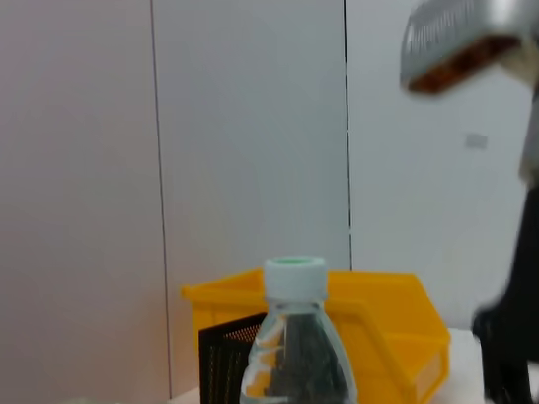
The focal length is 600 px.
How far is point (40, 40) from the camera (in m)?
0.499
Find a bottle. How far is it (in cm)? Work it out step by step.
Position in the image: (296, 373)
Opposite edges: (250, 354), (346, 354)
Span in pixels = 346 - 250 = 96 px
Real span ~ 4.8 cm
Depth = focal length * real span / span in pixels = 600 * 4.8 / 96 = 30.0 cm
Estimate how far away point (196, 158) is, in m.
0.661
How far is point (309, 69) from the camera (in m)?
0.867
